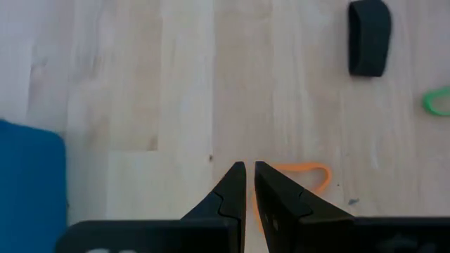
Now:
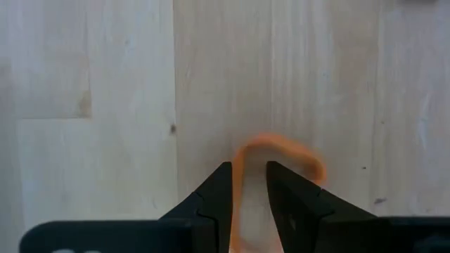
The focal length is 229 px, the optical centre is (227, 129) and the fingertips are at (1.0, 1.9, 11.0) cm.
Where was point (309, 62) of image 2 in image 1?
[297, 118]
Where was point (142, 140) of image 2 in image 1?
[190, 165]
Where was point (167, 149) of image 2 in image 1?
[206, 171]
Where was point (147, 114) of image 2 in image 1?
[194, 148]
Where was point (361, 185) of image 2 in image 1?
[337, 195]
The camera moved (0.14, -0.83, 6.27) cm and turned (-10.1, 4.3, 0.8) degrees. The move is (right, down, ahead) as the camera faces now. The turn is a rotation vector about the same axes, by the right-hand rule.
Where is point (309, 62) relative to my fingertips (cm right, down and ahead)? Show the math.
Same point in image 1: (297, 118)
Lens distortion: small
Corrected for the turn = (297, 118) rotated by (10.1, -4.3, -0.8) degrees = (280, 77)
Shift in x = 280 - 309 = -29 px
Pixels from centre = 280 - 227 = 53 px
Depth = (focal length * move right - pixels from centre * move ahead) / shift = (229 * 0.14 - 53 * 6.27) / (-29) = (32.06 - 332.31) / (-29) = -300.25 / (-29) = 10.4 cm
Right of the camera = (x - centre x) * depth / focal length = (309 - 227) * 10.4 / 229 = 3.7 cm
Down from the camera = (y - centre y) * depth / focal length = (62 - 129) * 10.4 / 229 = -3.0 cm
Offset = (right, down, depth) - fingertips = (3.7, -3.0, 10.4) - (1.0, 1.9, 11.0) = (2.7, -4.9, -0.6) cm
Is that point where the fingertips would close? no
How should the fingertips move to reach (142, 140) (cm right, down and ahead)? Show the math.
Same point in image 1: (190, 165)
Lens distortion: small
Corrected for the turn = (190, 165) rotated by (10.1, -4.3, -0.8) degrees = (173, 125)
Shift in x = 173 - 142 = 31 px
Pixels from centre = 173 - 227 = -54 px
Depth = (focal length * move right - pixels from centre * move ahead) / shift = (229 * 0.14 - (-54) * 6.27) / 31 = (32.06 - (-338.58)) / 31 = 370.64 / 31 = 12.0 cm
Right of the camera = (x - centre x) * depth / focal length = (142 - 227) * 12.0 / 229 = -4.5 cm
Down from the camera = (y - centre y) * depth / focal length = (140 - 129) * 12.0 / 229 = 0.6 cm
Offset = (right, down, depth) - fingertips = (-4.5, 0.6, 12.0) - (1.0, 1.9, 11.0) = (-5.5, -1.3, 1.0) cm
Is that point where the fingertips would close? no
